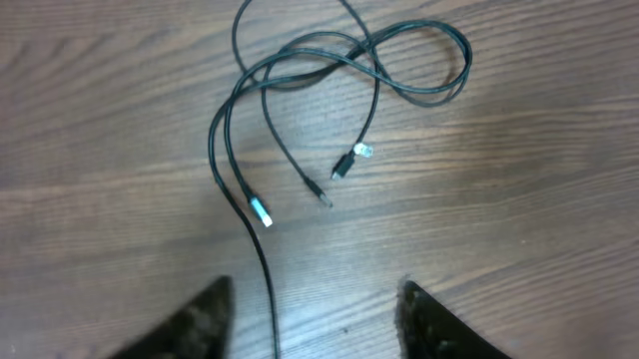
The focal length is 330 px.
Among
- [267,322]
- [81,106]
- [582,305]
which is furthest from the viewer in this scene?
[582,305]

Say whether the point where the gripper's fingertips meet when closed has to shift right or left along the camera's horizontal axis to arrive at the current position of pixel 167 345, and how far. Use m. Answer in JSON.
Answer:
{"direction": "left", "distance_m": 0.026}

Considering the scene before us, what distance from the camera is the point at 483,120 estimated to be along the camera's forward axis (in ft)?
1.09

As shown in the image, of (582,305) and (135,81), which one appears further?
(582,305)

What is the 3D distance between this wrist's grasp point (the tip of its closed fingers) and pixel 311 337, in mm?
275

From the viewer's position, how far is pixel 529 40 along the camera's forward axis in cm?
32.9

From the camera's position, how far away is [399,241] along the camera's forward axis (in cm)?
33.7

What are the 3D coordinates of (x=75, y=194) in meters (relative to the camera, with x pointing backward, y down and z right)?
(-0.293, 0.013, -0.224)

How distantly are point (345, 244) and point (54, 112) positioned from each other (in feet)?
0.96

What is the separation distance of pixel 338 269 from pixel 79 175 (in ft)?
0.85

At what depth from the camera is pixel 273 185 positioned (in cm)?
31.4

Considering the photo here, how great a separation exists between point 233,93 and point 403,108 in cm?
16.5

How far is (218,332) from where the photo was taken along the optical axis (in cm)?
7.3

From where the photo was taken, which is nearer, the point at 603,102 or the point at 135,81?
the point at 135,81

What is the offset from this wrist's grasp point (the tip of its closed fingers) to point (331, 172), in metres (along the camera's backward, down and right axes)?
(-0.224, -0.042, 0.012)

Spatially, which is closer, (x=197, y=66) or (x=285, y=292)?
(x=197, y=66)

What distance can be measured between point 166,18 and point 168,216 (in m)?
0.18

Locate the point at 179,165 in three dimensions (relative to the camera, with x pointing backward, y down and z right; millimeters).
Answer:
(-301, -14, -132)

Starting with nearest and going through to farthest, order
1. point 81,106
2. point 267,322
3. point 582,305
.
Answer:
point 81,106, point 267,322, point 582,305

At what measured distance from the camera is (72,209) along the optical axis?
294 millimetres

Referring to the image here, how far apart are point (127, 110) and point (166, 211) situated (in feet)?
0.32

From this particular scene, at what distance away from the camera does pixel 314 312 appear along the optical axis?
0.33 meters

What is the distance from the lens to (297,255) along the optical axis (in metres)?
0.33

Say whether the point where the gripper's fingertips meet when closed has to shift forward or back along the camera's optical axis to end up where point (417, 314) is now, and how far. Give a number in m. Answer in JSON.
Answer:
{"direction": "back", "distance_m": 0.023}

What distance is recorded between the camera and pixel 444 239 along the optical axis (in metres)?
0.34

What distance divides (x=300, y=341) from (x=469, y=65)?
1.066 ft

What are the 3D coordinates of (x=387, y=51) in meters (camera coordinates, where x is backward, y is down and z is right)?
(-0.313, -0.125, 0.065)
